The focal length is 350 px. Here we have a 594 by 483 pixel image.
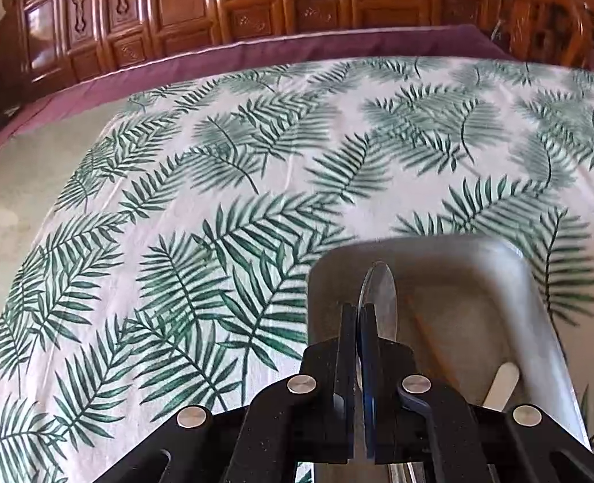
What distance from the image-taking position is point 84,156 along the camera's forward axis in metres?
0.432

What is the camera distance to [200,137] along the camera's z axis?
401 mm

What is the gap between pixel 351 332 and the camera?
0.341 feet

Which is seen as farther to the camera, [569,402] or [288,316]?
[288,316]

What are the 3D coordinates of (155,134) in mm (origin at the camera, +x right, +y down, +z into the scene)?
(-191, -136, 427)

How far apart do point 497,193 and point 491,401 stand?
0.626 ft

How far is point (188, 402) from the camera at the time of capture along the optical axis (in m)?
0.199

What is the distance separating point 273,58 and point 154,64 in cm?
46.6

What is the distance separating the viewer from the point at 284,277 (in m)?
0.251

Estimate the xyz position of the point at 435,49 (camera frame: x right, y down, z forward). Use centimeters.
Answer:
(35.7, -52.3, 80.0)

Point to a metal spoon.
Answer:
(380, 301)

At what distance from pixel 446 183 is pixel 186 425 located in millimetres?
288

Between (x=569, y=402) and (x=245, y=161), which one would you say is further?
(x=245, y=161)

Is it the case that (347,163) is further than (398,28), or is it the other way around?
(398,28)

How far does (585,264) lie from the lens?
0.210 metres

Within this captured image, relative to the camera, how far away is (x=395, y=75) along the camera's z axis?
1.486ft

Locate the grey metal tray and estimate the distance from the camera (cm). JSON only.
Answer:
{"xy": [494, 305], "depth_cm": 20.3}

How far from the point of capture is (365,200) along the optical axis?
0.290m

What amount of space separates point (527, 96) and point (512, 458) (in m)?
0.502
